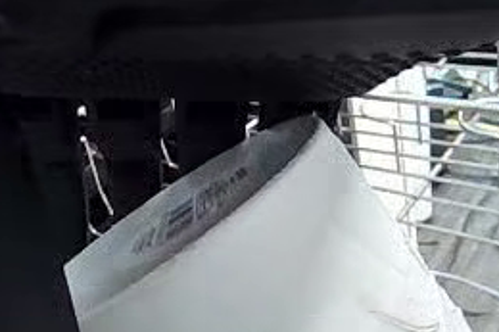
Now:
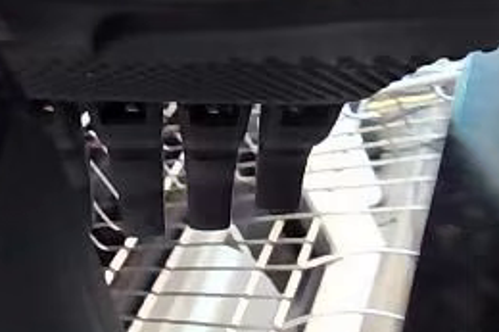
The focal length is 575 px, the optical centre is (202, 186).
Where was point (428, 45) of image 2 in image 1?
on the gripper
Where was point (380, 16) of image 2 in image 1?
on the gripper
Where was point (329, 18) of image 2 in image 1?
on the gripper
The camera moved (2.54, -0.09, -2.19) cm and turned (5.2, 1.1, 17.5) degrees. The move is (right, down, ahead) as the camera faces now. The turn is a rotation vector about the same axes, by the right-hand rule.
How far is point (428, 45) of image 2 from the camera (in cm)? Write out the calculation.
Match in image 1: it moves with the camera, so can't triangulate
Depth by eye ≈ 6.5 cm
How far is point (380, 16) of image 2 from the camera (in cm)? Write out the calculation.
Match in image 1: it moves with the camera, so can't triangulate
Depth by eye ≈ 6.1 cm
